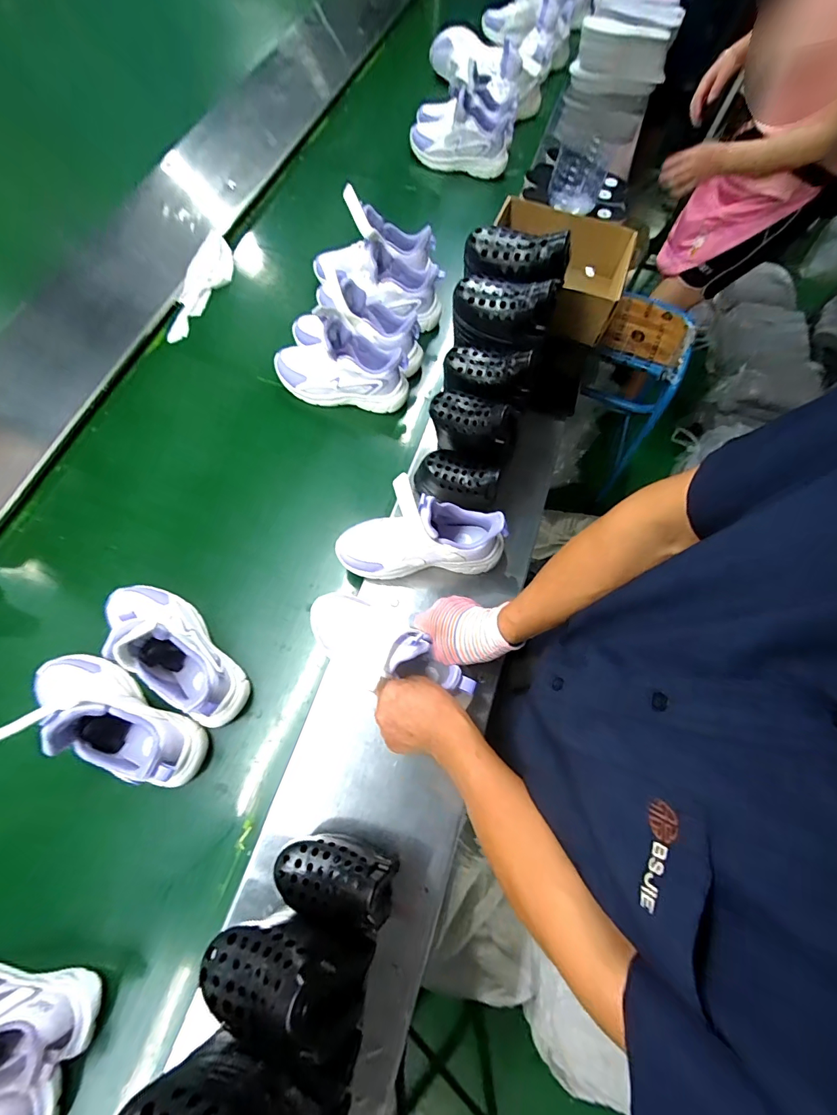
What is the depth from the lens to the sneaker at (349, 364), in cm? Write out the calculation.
Opposite edges: (282, 348), (400, 409)
Physical span across the line of sight: about 23.5 cm
Span in pixels = sqrt((400 - 282)^2 + (409 - 348)^2) = 133 px
Focal length: about 420 px
Depth = focal length * physical span / span in pixels = 420 * 23.5 / 133 = 74.2 cm
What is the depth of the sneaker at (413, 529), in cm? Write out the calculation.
Opposite edges: (336, 540), (505, 540)
Physical span across the line of sight: about 23.6 cm
Span in pixels = 505 - 336 = 169 px
Depth = focal length * physical span / span in pixels = 420 * 23.6 / 169 = 58.7 cm
